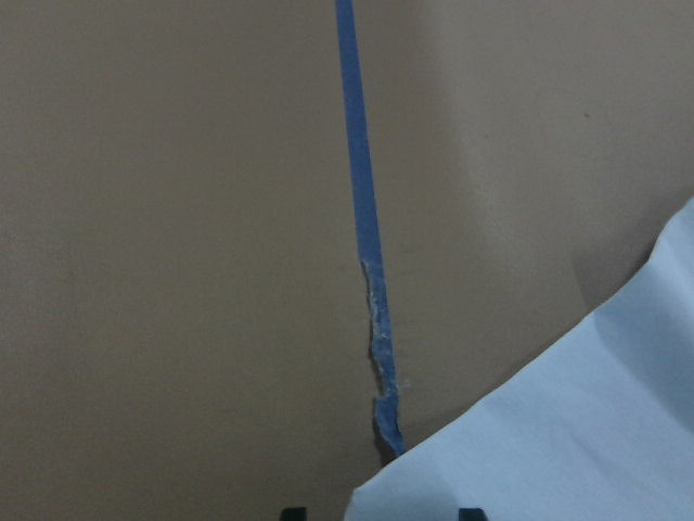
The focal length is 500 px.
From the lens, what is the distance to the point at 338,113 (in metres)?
0.26

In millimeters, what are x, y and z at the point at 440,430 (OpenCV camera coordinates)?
(33, 59, 179)

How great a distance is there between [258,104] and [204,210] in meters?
0.07

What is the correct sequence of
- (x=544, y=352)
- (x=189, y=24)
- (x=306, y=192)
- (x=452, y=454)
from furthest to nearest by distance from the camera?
1. (x=189, y=24)
2. (x=306, y=192)
3. (x=544, y=352)
4. (x=452, y=454)

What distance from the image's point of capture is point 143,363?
0.623 ft

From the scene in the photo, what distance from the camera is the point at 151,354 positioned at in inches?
7.55

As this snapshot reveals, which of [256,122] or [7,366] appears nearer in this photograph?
[7,366]

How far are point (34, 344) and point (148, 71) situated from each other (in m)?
0.15

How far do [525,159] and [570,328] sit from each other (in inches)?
3.46

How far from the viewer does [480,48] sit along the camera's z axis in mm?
284

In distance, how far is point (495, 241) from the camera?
22.3cm

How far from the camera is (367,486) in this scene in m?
0.16

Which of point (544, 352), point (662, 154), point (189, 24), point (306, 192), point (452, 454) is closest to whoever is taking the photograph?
point (452, 454)

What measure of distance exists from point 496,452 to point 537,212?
0.11 meters

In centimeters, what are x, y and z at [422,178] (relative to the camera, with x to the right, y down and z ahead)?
(3.5, -4.0, 23.8)

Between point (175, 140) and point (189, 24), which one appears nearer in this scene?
point (175, 140)

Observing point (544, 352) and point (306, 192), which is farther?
point (306, 192)

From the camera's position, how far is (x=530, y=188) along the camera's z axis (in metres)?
0.24

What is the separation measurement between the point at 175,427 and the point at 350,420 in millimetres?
63

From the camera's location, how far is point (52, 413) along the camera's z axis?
0.18 meters

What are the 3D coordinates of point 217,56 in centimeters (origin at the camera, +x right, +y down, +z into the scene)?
(-7.0, -11.1, 27.2)

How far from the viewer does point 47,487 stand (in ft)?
0.55

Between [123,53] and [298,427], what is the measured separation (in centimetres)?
21.8
